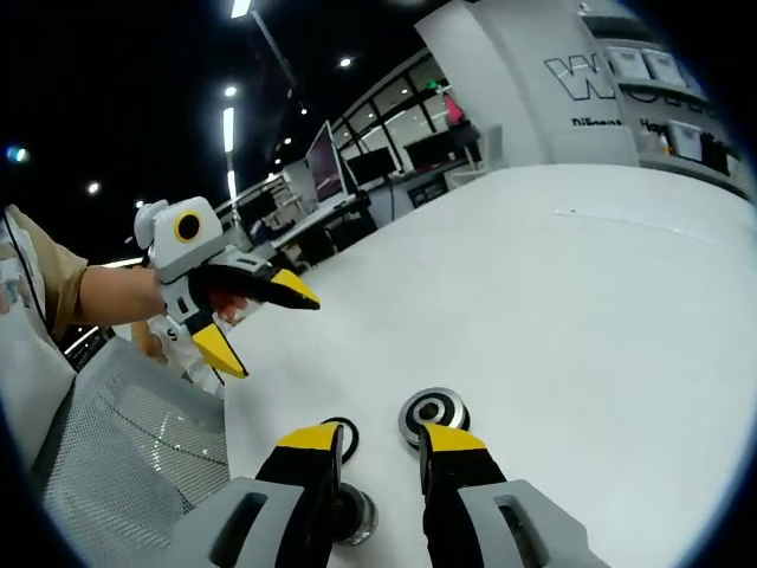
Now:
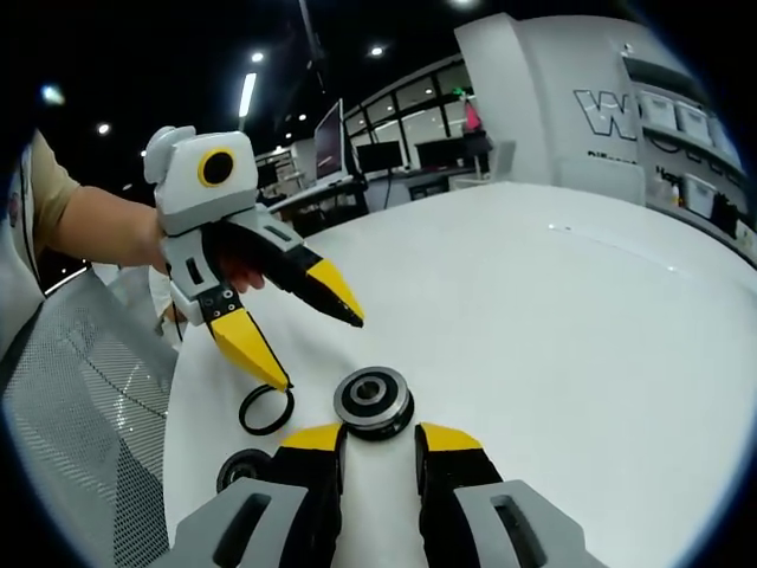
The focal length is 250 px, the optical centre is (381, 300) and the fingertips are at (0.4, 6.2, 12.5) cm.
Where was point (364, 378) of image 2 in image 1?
[424, 400]
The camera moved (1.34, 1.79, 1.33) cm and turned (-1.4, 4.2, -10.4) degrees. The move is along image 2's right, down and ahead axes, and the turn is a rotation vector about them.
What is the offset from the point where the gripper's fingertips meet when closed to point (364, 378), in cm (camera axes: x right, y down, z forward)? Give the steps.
In image 1: (424, 400)
Lens distortion: too large to triangulate
Depth ≈ 13.7 cm
Right of the camera = (x − centre x) × depth ÷ focal length = (364 − 381) × 13.7 ÷ 250 = -0.9 cm
Down from the camera = (y − centre y) × depth ÷ focal length = (378 − 300) × 13.7 ÷ 250 = 4.3 cm
Offset = (right, down, depth) − fingertips = (-0.9, 4.3, 13.7) − (0.4, 6.2, 12.5) = (-1.3, -1.9, 1.2) cm
Between the fingers? no
